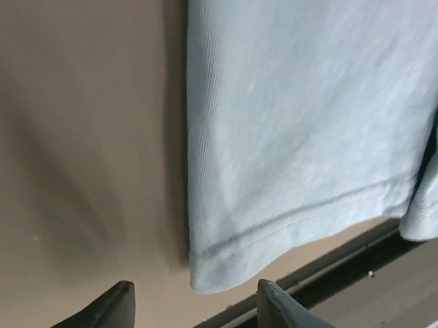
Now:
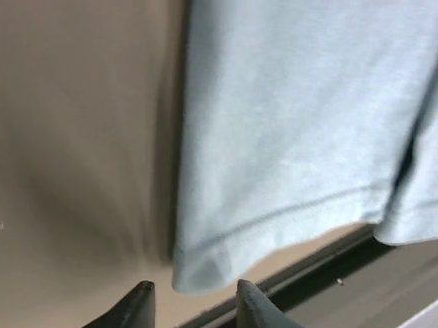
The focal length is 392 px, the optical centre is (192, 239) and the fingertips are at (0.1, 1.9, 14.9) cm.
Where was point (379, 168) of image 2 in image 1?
[398, 163]
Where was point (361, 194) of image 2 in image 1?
[380, 189]
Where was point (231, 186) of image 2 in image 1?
[241, 190]
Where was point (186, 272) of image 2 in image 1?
[201, 272]
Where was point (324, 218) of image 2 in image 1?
[342, 215]
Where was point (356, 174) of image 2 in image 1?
[373, 170]
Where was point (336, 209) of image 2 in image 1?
[354, 206]
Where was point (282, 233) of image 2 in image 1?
[298, 232]
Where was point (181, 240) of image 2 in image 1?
[194, 243]
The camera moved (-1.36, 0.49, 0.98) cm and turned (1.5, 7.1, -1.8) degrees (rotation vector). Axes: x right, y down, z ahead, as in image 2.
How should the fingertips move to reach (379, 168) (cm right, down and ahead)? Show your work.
In image 1: (398, 163)
Lens distortion: small
With the camera's turn undone = (398, 163) rotated by (-1.5, -7.1, 1.8) degrees = (341, 183)
Disparity in x = 341 - 379 = -38 px
Pixels from centre = 341 - 192 = 149 px
Depth = (focal length · move right - pixels from centre · move ahead) / disparity = (392 · (-1.36) - 149 · 0.98) / (-38) = (-533.12 - 146.02) / (-38) = -679.14 / (-38) = 17.9 cm
Right of the camera = (x - centre x) · depth / focal length = (379 - 192) · 17.9 / 392 = 8.5 cm
Down from the camera = (y - centre y) · depth / focal length = (168 - 239) · 17.9 / 392 = -3.2 cm
Offset = (right, down, depth) - fingertips = (8.5, -3.2, 17.9) - (0.1, 1.9, 14.9) = (8.4, -5.1, 3.0) cm
Would closing now pinch that exact spot? no
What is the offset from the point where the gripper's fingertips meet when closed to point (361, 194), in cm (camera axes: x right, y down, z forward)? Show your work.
In image 1: (380, 189)
Lens distortion: small
With the camera's turn undone = (380, 189) rotated by (-1.5, -7.1, 1.8) degrees = (324, 206)
Disparity in x = 324 - 361 = -37 px
Pixels from centre = 324 - 192 = 132 px
Depth = (focal length · move right - pixels from centre · move ahead) / disparity = (392 · (-1.36) - 132 · 0.98) / (-37) = (-533.12 - 129.36) / (-37) = -662.48 / (-37) = 17.9 cm
Right of the camera = (x - centre x) · depth / focal length = (361 - 192) · 17.9 / 392 = 7.7 cm
Down from the camera = (y - centre y) · depth / focal length = (194 - 239) · 17.9 / 392 = -2.1 cm
Offset = (right, down, depth) - fingertips = (7.7, -2.1, 17.9) - (0.1, 1.9, 14.9) = (7.6, -4.0, 3.0) cm
Would closing now pinch that exact spot? no
